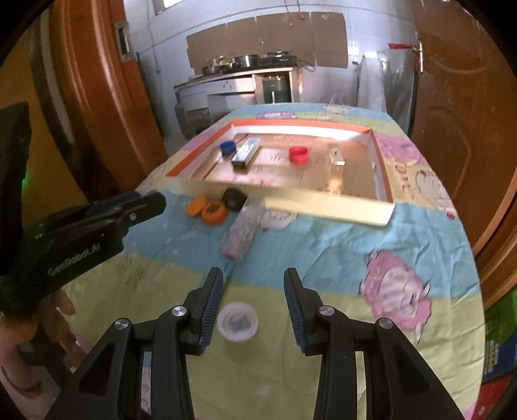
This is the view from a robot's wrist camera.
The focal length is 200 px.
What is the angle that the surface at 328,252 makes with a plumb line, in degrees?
90
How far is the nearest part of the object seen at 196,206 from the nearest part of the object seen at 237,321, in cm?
12.4
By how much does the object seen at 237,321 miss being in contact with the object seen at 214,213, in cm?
10.2
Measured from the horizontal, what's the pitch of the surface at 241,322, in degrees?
1
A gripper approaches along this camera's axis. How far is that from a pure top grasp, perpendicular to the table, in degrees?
48
